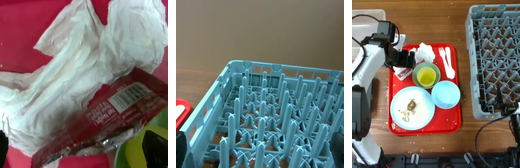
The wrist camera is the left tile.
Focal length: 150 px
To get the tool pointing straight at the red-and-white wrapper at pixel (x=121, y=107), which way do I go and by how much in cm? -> Go 3.6 centimeters right and 0.5 centimeters up.
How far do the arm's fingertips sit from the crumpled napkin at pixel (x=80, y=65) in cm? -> The fingertips are 6.1 centimeters from the crumpled napkin at pixel (x=80, y=65).
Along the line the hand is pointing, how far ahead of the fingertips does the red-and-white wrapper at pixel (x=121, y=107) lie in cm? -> 2.6 centimeters from the fingertips.
